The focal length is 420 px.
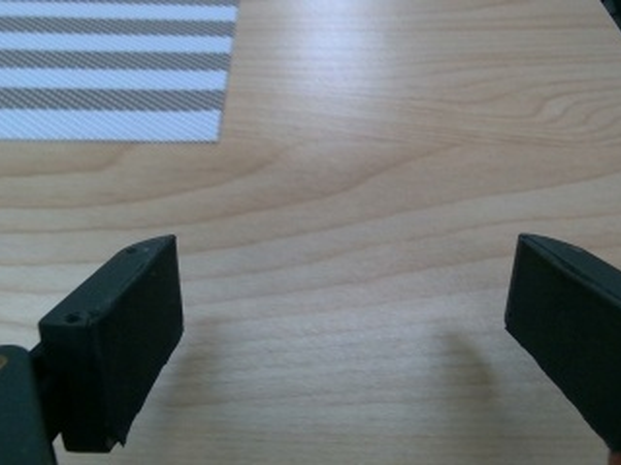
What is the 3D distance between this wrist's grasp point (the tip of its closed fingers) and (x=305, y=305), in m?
0.017

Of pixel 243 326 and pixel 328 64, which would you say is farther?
pixel 328 64

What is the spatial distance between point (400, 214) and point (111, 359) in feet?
0.308

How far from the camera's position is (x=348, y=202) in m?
0.135

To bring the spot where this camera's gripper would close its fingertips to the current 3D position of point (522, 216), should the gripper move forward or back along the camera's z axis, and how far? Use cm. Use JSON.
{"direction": "forward", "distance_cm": 2.2}

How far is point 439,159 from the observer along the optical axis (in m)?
0.145

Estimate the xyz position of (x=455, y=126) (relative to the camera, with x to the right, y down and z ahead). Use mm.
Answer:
(53, -39, 153)

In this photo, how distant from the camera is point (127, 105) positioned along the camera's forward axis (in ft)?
0.505

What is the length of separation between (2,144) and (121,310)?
11.4 centimetres

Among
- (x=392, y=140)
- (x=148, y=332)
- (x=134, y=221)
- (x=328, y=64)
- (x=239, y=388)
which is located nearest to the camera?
(x=148, y=332)

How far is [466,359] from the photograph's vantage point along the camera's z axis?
0.361ft

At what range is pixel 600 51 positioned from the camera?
179 mm

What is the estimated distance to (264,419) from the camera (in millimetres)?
101

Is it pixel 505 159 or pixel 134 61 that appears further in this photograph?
pixel 134 61

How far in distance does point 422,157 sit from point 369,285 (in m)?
0.053

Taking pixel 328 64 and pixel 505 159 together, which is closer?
pixel 505 159

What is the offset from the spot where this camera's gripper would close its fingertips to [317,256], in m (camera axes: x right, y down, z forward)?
(-0.007, 0.001, 0.012)

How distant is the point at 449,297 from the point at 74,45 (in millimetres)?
173

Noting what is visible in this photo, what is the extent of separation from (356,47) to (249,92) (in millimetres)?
51

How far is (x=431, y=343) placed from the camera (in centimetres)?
11.2

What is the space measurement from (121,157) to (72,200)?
2.1cm

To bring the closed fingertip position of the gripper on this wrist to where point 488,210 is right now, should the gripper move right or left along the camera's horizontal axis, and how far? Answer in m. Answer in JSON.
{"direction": "right", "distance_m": 0.048}

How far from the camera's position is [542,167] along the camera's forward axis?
0.145 meters

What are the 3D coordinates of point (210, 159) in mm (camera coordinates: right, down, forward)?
(-34, -24, 142)

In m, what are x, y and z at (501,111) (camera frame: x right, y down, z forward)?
(0.072, -0.046, 0.158)

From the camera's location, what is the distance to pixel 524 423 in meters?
0.102

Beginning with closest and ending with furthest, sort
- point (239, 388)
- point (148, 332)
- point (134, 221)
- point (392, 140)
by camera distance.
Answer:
1. point (148, 332)
2. point (239, 388)
3. point (134, 221)
4. point (392, 140)
